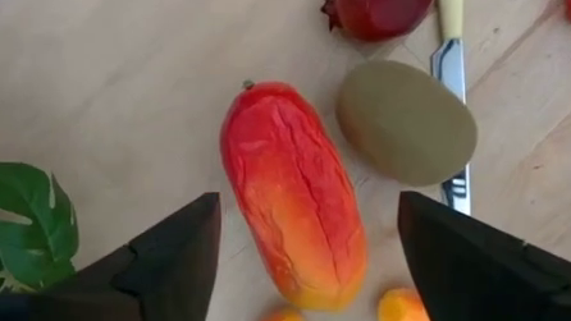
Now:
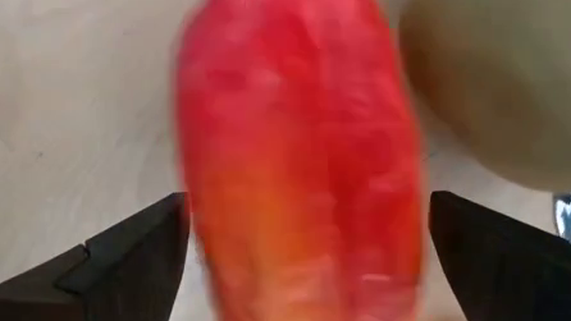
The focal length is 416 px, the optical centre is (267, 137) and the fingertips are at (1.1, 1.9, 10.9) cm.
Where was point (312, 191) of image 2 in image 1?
[300, 188]
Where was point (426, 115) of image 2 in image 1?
[357, 153]
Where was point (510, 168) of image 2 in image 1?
[396, 175]
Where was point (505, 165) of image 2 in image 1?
[394, 174]
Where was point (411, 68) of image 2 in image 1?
[342, 130]
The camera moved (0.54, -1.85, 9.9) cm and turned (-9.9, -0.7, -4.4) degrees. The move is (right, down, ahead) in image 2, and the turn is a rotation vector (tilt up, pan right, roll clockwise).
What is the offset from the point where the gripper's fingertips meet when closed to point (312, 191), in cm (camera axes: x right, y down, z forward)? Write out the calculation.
Same point in image 1: (300, 188)
Lens distortion: small
With the camera's turn undone = (300, 188) rotated by (9.9, 0.7, 4.4) degrees = (304, 118)
Disparity in y = 118 − 191 = -73 px
Pixels from centre = 118 − 137 = -19 px
Depth = (focal length × move down − pixels from centre × move ahead) / disparity = (416 × (-1.85) − (-19) × 9.9) / (-73) = (-769.6 − (-188.1)) / (-73) = -581.5 / (-73) = 8.0 cm
Right of the camera = (x − centre x) × depth / focal length = (312 − 267) × 8.0 / 416 = 0.9 cm
Down from the camera = (y − centre y) × depth / focal length = (191 − 137) × 8.0 / 416 = 1.0 cm
From the fingertips = (right, down, depth) − fingertips = (0.9, 1.0, 8.0) − (1.1, 1.9, 10.9) = (-0.2, -0.9, -2.9) cm
Between the fingers? maybe
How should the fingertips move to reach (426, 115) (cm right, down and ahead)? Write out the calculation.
Same point in image 1: (357, 153)
Lens distortion: small
With the camera's turn undone = (357, 153) rotated by (9.9, 0.7, 4.4) degrees = (364, 88)
Disparity in x = 364 − 426 = -62 px
Pixels from centre = 364 − 267 = 97 px
Depth = (focal length × move right − pixels from centre × move ahead) / disparity = (416 × 0.54 − 97 × 9.9) / (-62) = (224.64 − 960.3) / (-62) = -735.66 / (-62) = 11.9 cm
Right of the camera = (x − centre x) × depth / focal length = (426 − 267) × 11.9 / 416 = 4.5 cm
Down from the camera = (y − centre y) × depth / focal length = (115 − 137) × 11.9 / 416 = -0.6 cm
From the fingertips = (right, down, depth) − fingertips = (4.5, -0.6, 11.9) − (1.1, 1.9, 10.9) = (3.4, -2.5, 1.0) cm
Between the fingers? no
